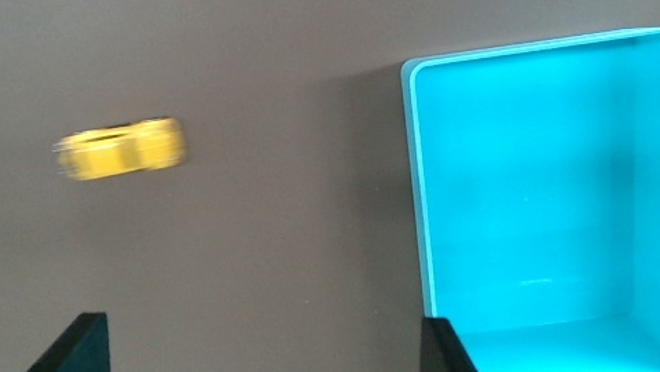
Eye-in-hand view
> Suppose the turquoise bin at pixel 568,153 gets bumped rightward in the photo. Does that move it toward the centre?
no
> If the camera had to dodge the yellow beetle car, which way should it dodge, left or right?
right
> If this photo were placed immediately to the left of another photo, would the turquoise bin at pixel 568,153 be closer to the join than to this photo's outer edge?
yes
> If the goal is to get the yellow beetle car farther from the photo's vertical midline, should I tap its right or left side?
right
